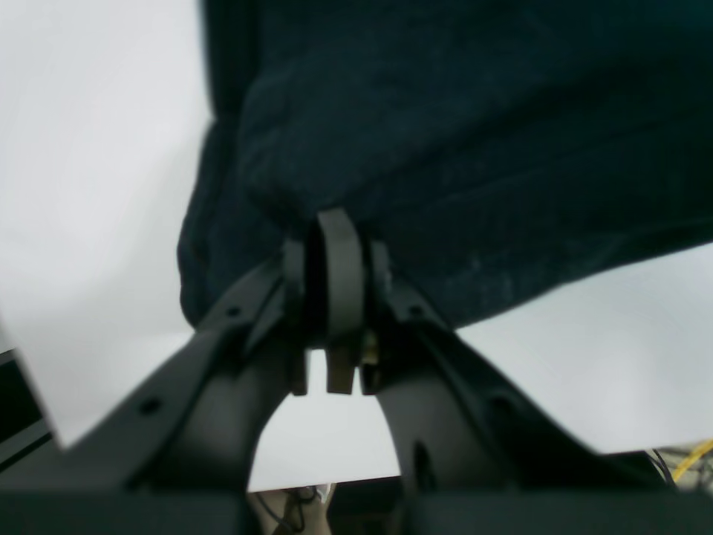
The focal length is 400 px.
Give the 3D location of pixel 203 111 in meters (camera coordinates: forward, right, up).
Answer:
(0.238, -0.092, 0.094)

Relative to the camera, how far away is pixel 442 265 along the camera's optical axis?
204mm

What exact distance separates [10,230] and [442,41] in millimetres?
351

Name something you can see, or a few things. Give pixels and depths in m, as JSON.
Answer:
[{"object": "shirt", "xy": [479, 148], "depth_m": 0.190}, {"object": "white table", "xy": [628, 348], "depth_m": 0.215}]

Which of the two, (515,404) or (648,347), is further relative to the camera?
(648,347)

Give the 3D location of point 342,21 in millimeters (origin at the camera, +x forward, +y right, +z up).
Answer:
(193, -7, 118)

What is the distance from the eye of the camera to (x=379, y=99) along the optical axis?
19.4cm

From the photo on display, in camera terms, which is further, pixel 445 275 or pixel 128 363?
pixel 128 363

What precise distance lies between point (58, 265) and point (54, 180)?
0.07 meters

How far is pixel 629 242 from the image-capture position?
0.616 ft

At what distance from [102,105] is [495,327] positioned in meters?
0.28

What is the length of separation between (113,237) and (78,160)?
0.193 feet

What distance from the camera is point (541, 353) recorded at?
227 millimetres

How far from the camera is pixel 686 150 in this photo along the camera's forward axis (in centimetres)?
17.4

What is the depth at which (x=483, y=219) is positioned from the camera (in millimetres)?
196

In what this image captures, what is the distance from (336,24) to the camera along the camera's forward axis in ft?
0.64

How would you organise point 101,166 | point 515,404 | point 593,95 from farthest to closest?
point 101,166 > point 593,95 > point 515,404

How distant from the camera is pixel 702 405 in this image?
8.34 inches
